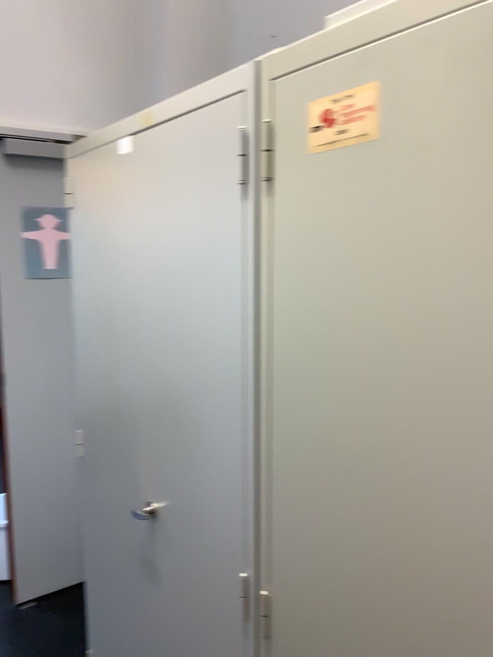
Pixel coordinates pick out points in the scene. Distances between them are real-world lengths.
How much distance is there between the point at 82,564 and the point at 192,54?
86.4 inches

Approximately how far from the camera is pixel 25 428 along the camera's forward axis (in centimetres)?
237

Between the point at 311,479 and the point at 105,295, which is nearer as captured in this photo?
the point at 311,479

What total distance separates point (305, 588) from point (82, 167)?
1.30 meters

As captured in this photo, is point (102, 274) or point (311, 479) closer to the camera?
point (311, 479)

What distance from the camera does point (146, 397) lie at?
1.31 meters

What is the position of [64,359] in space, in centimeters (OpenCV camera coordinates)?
(-75, 16, 229)

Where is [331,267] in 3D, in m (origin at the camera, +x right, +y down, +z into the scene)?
(0.12, -0.08, 0.78)

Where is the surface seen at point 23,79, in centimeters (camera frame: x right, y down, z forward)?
(-90, -97, 221)

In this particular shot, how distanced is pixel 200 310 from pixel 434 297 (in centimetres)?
52

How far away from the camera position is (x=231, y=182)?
3.21 feet

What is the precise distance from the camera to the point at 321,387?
815 mm

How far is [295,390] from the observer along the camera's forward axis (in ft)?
2.85

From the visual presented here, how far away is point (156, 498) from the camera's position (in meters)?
1.28

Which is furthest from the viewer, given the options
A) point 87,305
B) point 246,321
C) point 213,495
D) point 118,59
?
point 118,59

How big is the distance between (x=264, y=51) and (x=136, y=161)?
890 mm

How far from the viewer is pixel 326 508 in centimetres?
83

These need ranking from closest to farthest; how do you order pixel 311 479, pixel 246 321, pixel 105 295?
pixel 311 479, pixel 246 321, pixel 105 295

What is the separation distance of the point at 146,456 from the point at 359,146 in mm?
916

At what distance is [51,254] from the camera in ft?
7.21

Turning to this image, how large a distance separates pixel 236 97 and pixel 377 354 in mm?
503

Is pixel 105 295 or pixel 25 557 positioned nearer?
pixel 105 295

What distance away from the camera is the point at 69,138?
1674mm
